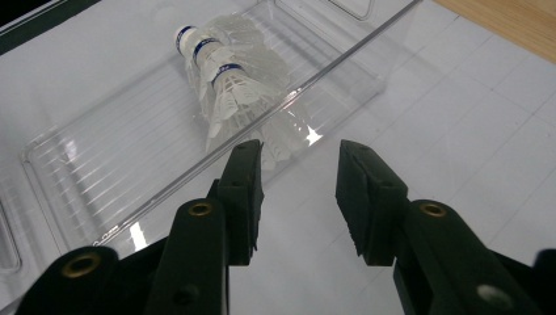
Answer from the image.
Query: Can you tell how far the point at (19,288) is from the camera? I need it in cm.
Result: About 18.2 cm
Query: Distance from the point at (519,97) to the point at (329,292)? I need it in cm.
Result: About 19.3 cm
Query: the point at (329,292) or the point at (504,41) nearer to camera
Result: The point at (329,292)
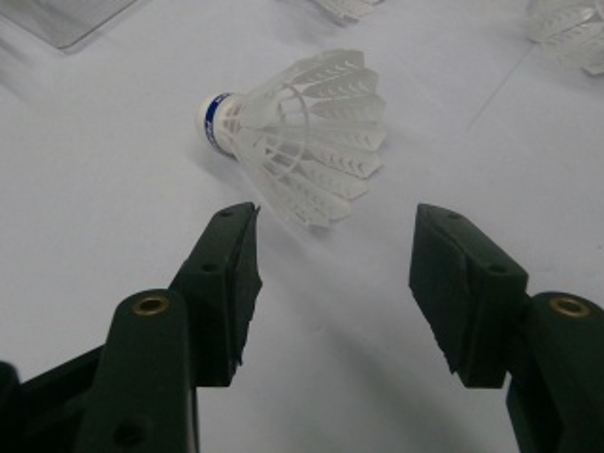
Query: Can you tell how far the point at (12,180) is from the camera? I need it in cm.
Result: About 21.1 cm
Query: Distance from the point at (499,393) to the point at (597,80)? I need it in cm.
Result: About 14.5 cm
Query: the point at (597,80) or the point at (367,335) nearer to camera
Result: The point at (367,335)
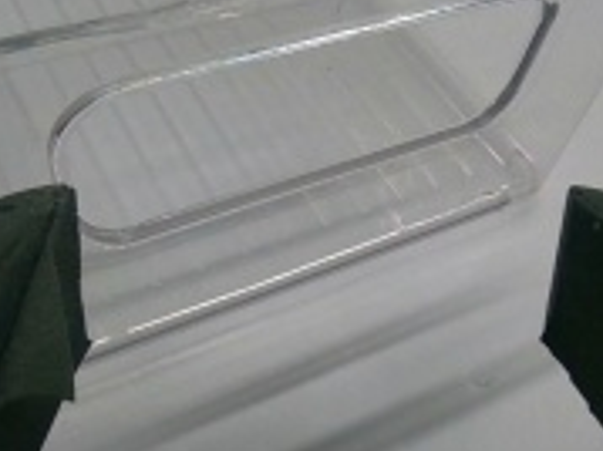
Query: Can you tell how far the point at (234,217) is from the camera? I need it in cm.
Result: About 17.3 cm
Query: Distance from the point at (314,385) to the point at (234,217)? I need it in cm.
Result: About 4.6 cm
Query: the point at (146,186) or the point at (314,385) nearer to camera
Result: The point at (314,385)
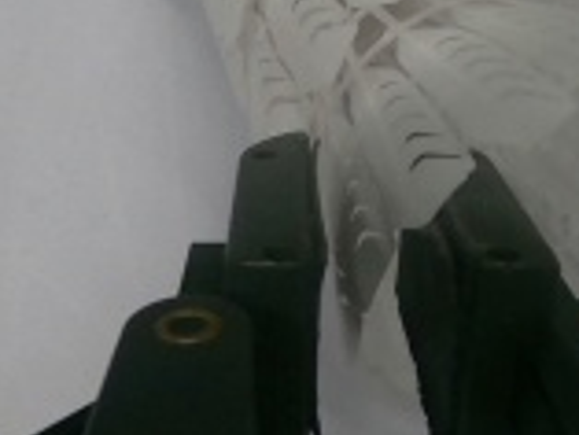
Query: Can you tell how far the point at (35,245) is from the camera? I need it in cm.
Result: About 15.6 cm
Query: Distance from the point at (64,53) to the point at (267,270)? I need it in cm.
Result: About 11.2 cm
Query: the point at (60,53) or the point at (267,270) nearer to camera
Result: The point at (267,270)
